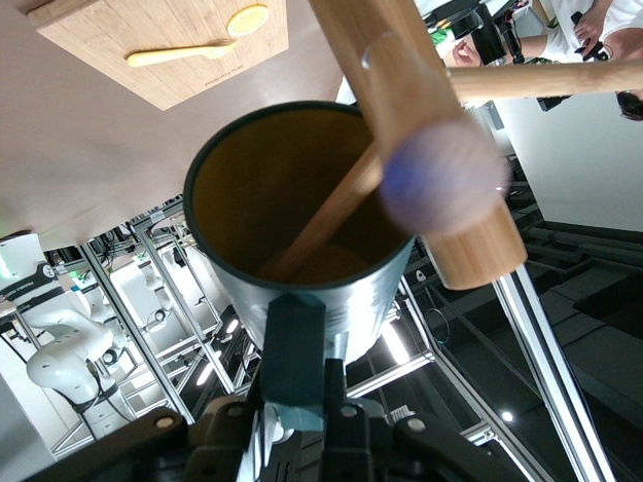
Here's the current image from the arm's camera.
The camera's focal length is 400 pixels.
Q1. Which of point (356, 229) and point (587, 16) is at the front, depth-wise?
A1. point (356, 229)

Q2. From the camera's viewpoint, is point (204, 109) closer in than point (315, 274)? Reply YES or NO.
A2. NO

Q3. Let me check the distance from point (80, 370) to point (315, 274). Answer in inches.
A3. 43.0 inches

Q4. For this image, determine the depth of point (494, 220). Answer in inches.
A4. 4.1 inches

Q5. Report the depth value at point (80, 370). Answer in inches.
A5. 40.6 inches

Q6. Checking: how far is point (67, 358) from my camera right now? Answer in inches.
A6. 39.8 inches

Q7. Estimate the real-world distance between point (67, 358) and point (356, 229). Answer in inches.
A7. 43.3 inches

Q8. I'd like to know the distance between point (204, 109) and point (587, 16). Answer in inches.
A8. 53.8 inches

